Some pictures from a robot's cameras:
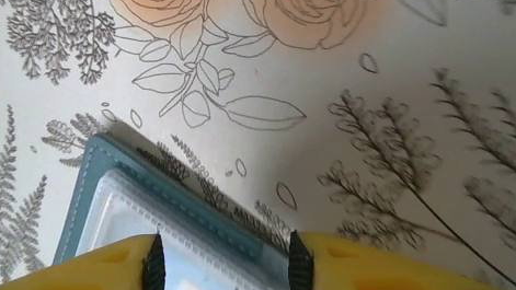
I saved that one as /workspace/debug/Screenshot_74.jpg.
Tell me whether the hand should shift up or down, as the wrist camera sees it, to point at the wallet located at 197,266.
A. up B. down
B. down
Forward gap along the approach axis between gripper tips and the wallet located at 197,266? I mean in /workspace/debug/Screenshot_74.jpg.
1.0 cm
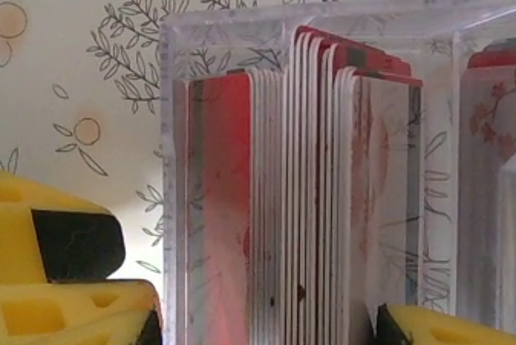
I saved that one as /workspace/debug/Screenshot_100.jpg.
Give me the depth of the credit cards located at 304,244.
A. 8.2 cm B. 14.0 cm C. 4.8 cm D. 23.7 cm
A. 8.2 cm
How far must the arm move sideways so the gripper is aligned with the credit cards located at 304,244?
0.5 cm right
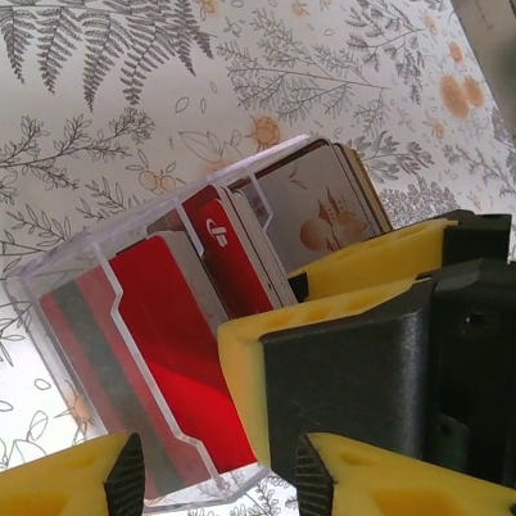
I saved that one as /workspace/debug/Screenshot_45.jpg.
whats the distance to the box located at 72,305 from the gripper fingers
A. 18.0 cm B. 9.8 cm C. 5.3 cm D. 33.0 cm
B. 9.8 cm
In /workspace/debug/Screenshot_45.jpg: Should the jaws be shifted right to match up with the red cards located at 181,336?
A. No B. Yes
A. No
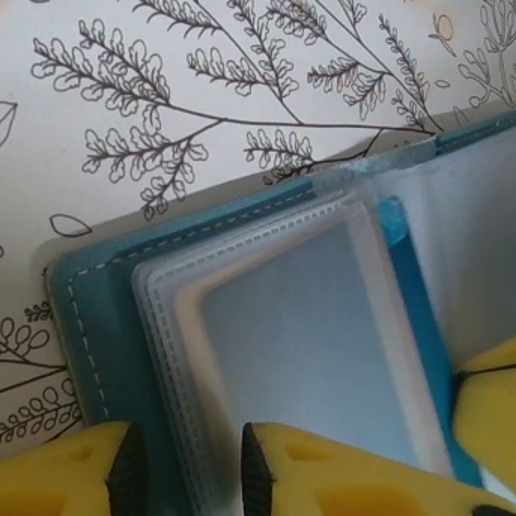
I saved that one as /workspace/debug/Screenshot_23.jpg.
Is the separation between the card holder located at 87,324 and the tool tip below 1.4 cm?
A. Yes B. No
B. No
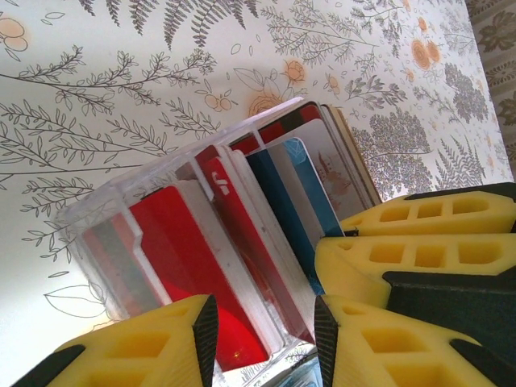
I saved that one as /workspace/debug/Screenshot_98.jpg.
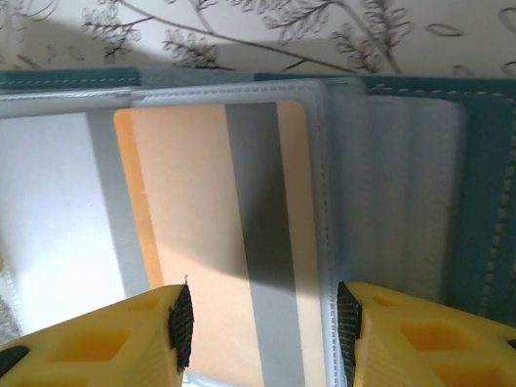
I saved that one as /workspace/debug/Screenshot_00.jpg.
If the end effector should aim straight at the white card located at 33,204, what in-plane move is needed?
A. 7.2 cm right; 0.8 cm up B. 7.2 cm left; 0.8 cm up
B. 7.2 cm left; 0.8 cm up
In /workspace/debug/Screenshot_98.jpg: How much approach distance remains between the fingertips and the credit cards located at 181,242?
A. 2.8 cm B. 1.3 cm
A. 2.8 cm
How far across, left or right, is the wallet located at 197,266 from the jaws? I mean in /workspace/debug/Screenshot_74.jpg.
0.7 cm left
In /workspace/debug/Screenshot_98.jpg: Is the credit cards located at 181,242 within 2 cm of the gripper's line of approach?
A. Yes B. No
B. No
